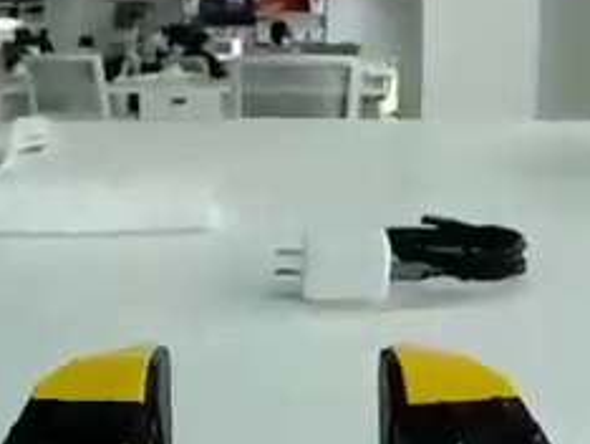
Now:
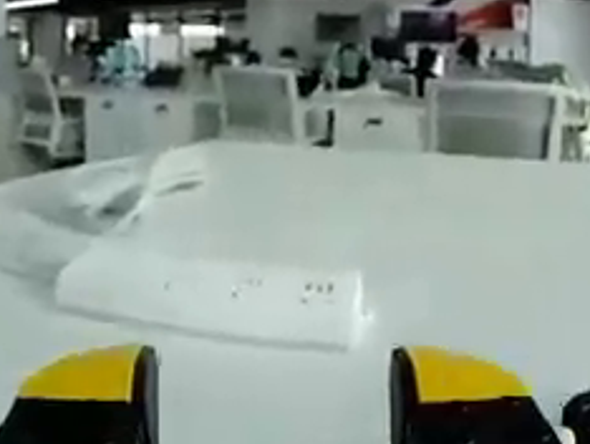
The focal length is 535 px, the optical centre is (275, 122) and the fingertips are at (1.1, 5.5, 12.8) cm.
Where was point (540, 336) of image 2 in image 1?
[382, 256]
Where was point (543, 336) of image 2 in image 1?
[384, 256]
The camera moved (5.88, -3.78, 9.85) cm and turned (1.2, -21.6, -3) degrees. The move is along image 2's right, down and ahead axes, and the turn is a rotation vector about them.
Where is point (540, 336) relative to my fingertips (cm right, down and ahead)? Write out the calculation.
Match in image 1: (382, 256)
Lens distortion: too large to triangulate
Depth by eye ~ 29.7 cm
Right of the camera ~ 17.2 cm
Down from the camera ~ 14.0 cm
Offset = (right, down, depth) - fingertips = (17.2, 14.0, 29.7) - (1.1, 5.5, 12.8) = (16.1, 8.5, 16.9) cm
Between the fingers? no
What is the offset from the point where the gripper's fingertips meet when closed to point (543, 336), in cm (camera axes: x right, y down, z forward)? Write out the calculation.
Match in image 1: (384, 256)
Lens distortion: too large to triangulate
Depth by eye ~ 29.7 cm
Right of the camera ~ 17.4 cm
Down from the camera ~ 14.0 cm
Offset = (right, down, depth) - fingertips = (17.4, 14.0, 29.7) - (1.1, 5.5, 12.8) = (16.3, 8.5, 16.9) cm
Between the fingers? no
